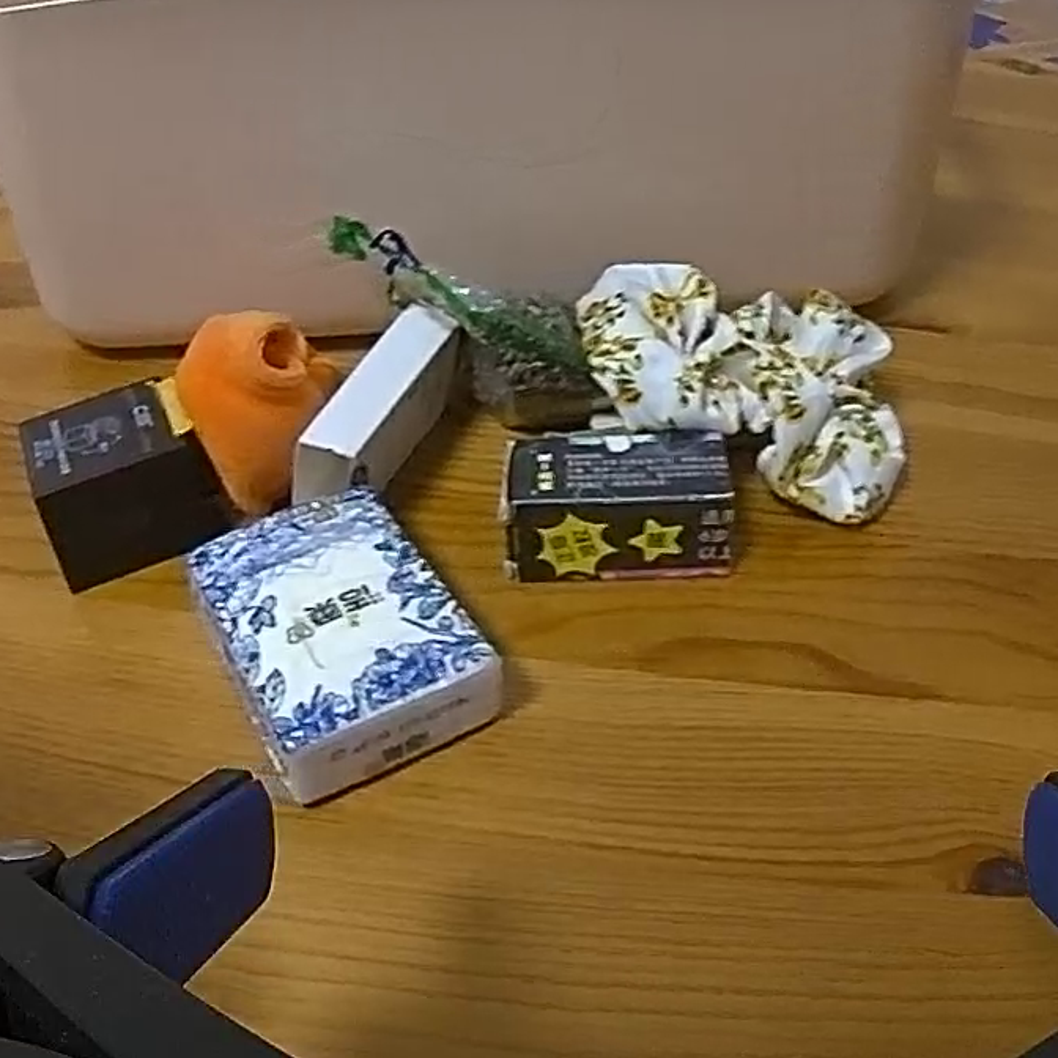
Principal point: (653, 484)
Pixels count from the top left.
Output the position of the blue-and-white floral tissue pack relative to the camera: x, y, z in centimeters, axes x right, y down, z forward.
(-5.8, 3.0, 22.1)
